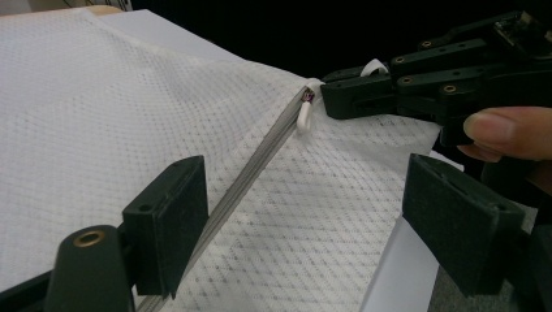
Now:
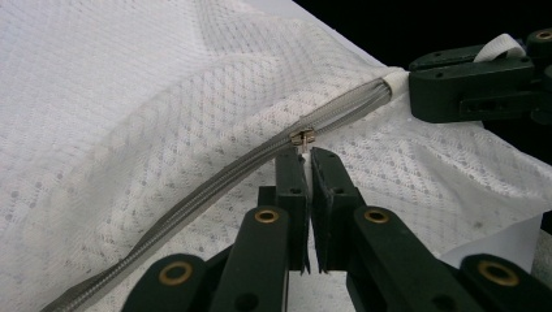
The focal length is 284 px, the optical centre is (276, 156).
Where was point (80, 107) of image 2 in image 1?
[103, 181]
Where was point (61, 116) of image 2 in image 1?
[92, 191]
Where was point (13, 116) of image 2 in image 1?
[61, 199]
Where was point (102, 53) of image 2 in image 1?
[107, 138]
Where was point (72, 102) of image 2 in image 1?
[96, 179]
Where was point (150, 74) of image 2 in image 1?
[146, 145]
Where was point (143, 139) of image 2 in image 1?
hidden
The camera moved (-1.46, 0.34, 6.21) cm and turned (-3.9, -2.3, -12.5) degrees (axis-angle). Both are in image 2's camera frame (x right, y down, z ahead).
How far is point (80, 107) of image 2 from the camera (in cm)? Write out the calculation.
Match in image 1: (103, 181)
Lens distortion: small
Corrected for the turn = (103, 181) rotated by (3.9, 2.3, 12.5) degrees = (119, 125)
Shift in x = 119 - 80 = 39 px
Pixels from centre = 119 - 276 = -157 px
Depth = (focal length * move right - pixels from centre * move ahead) / shift = (284 * (-1.46) - (-157) * 6.21) / 39 = (-414.64 - (-974.97)) / 39 = 560.33 / 39 = 14.4 cm
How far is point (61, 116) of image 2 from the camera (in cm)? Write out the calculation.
Match in image 1: (92, 191)
Lens distortion: small
Corrected for the turn = (92, 191) rotated by (3.9, 2.3, 12.5) degrees = (107, 133)
Shift in x = 107 - 61 = 46 px
Pixels from centre = 107 - 276 = -169 px
Depth = (focal length * move right - pixels from centre * move ahead) / shift = (284 * (-1.46) - (-169) * 6.21) / 46 = (-414.64 - (-1049.49)) / 46 = 634.85 / 46 = 13.8 cm
